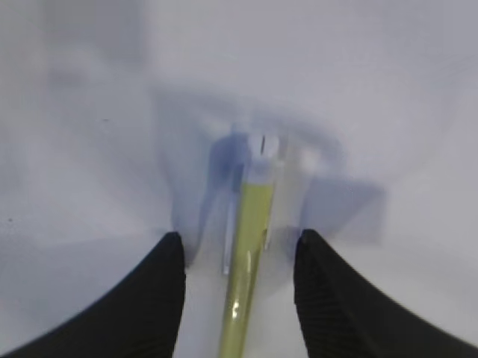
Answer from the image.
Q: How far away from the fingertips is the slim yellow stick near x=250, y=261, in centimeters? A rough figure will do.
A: 1 centimeter
